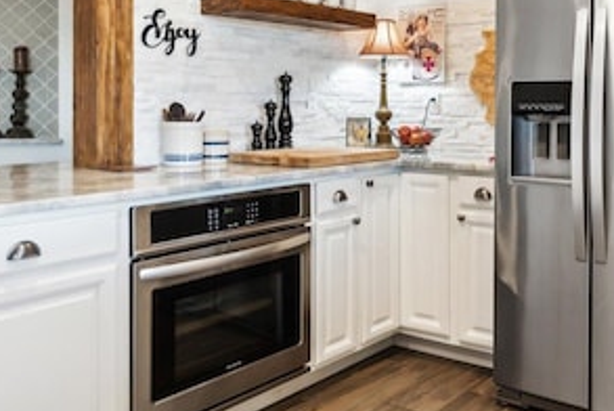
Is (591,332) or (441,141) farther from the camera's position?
(441,141)

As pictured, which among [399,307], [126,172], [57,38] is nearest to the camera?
[126,172]

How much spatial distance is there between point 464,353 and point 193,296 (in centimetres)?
137

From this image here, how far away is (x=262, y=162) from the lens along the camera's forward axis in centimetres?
305

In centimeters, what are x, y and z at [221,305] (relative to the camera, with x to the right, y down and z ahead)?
(-28, 33, 258)

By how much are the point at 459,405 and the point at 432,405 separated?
107mm

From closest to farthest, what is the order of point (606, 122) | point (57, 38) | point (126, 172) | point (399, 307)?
point (606, 122) → point (126, 172) → point (399, 307) → point (57, 38)

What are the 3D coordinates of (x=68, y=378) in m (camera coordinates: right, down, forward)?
(-0.65, 0.47, 2.18)

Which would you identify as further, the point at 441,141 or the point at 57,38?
the point at 57,38

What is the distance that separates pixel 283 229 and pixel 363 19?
4.58 ft

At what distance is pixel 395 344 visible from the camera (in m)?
3.50

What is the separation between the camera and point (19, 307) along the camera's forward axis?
2.06 meters

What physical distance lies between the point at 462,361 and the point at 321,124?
1440 mm

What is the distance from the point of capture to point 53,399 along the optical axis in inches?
85.1

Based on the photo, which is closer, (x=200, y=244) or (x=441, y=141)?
(x=200, y=244)

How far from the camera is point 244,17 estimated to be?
3.30 metres

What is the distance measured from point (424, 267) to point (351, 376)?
0.57 m

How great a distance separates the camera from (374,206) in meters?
3.16

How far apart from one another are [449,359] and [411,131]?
1.15m

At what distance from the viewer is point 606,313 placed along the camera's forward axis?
2418 millimetres

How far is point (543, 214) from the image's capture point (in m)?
2.56

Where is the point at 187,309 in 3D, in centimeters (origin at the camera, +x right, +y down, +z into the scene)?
(-37, 33, 247)

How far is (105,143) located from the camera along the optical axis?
2.87 meters
